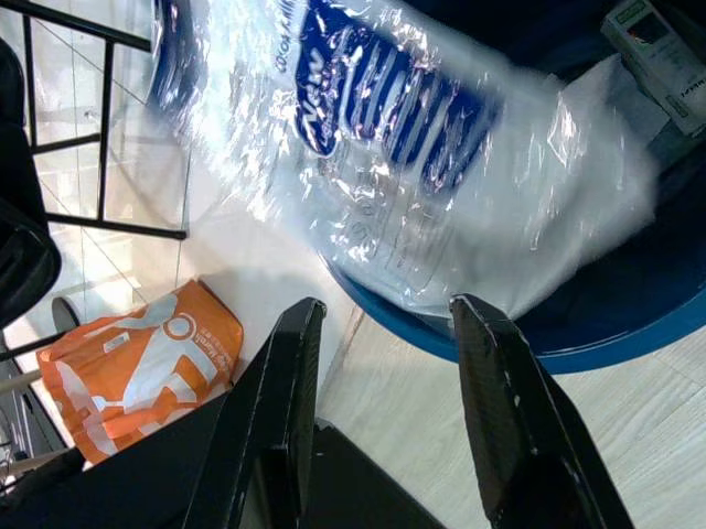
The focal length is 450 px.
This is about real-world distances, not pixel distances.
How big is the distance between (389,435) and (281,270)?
342 millimetres

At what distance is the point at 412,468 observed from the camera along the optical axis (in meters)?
0.73

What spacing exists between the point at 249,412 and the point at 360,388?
71.5 centimetres

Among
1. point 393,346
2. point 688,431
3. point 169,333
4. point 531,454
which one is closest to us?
point 531,454

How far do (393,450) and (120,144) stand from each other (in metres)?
0.91

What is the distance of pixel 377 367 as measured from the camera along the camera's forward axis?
71.9 cm

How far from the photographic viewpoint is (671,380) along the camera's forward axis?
1.506 ft

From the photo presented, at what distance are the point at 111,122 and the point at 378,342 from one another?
2.757 feet

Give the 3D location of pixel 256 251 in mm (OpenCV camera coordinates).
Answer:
(-191, -20, 850)

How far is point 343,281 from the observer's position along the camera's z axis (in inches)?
10.50

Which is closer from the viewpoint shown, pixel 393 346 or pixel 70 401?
pixel 393 346

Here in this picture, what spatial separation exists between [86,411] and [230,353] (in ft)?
1.04

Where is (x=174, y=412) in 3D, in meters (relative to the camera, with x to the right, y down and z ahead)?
(-0.344, 0.284, 0.841)

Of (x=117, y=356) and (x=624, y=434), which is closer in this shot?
(x=624, y=434)

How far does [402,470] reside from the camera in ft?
2.46

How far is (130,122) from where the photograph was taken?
1.00 metres

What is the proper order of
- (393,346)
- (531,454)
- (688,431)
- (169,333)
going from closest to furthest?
1. (531,454)
2. (688,431)
3. (393,346)
4. (169,333)

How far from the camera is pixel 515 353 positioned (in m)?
0.08

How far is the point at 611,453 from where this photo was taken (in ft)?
1.70

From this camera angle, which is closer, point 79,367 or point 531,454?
point 531,454

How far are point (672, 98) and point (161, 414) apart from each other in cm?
87.6

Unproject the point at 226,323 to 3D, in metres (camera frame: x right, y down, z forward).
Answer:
(-0.267, 0.125, 0.917)

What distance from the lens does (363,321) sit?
2.340ft
